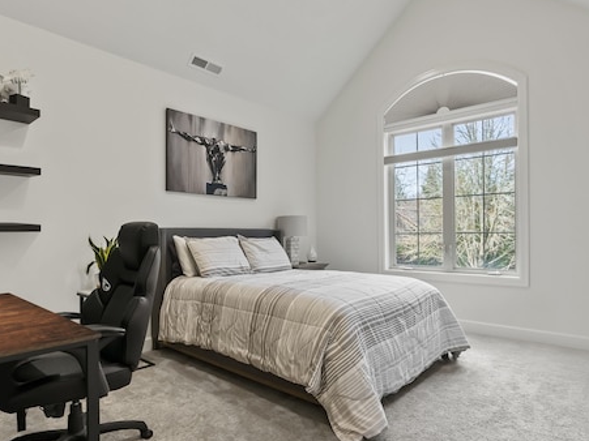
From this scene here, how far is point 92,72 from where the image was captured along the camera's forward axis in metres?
3.31

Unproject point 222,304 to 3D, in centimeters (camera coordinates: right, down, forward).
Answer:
(-53, 62, 290)

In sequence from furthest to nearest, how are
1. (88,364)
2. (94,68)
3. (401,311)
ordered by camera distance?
1. (94,68)
2. (401,311)
3. (88,364)

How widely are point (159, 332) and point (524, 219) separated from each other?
356 centimetres

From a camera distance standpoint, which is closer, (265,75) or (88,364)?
(88,364)

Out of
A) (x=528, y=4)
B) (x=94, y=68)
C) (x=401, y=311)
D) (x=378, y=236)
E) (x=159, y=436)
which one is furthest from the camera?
(x=378, y=236)

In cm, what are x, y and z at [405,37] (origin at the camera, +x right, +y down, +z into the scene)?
(127, -211, 473)

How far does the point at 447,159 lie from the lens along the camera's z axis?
180 inches

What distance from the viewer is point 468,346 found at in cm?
321

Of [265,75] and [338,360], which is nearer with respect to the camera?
[338,360]

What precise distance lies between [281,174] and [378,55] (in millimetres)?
1850

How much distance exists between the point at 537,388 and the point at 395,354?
109cm

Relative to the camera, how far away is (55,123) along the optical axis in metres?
3.06

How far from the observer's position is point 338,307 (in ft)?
7.48

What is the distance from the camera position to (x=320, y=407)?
7.79 feet

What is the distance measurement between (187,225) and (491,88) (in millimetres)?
3427

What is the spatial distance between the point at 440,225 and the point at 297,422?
3127 millimetres

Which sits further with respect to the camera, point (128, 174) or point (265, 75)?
point (265, 75)

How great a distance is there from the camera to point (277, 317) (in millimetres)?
2501

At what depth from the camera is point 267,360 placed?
2478 mm

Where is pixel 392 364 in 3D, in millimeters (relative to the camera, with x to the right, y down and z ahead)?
(586, 871, 2404)

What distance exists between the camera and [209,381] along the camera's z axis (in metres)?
2.79

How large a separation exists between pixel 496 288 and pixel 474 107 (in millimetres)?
1892
